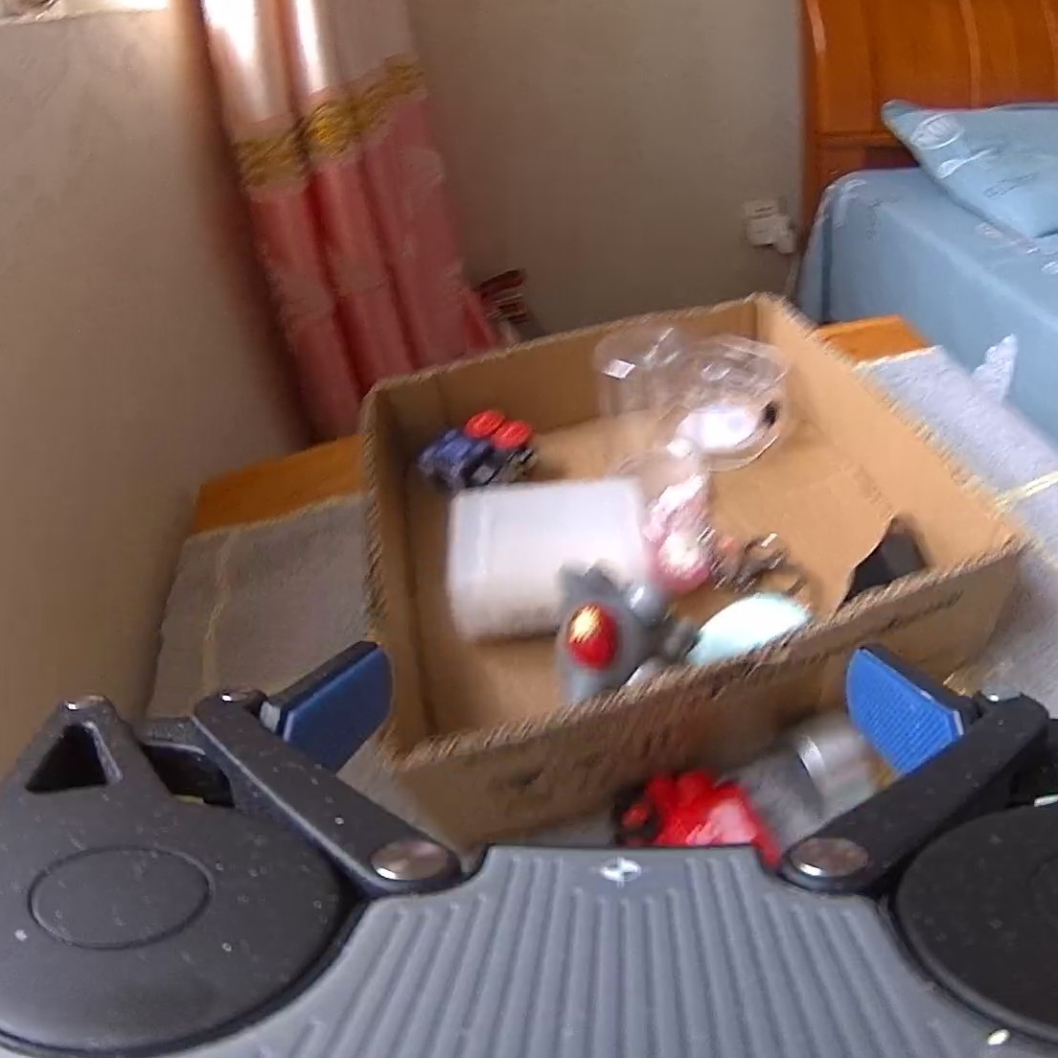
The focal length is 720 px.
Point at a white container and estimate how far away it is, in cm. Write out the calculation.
Position in the image: (513, 540)
Opposite edges: (448, 566), (645, 549)
Apparent span = sqrt((645 - 448)^2 + (566 - 549)^2) = 198 px
True span: about 8.2 cm
Depth = focal length * true span / apparent span = 720 * 8.2 / 198 = 29.8 cm
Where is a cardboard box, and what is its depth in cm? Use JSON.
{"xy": [475, 739], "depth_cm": 20.6}
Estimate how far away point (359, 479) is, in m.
0.437
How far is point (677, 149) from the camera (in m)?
1.316
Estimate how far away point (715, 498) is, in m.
0.381
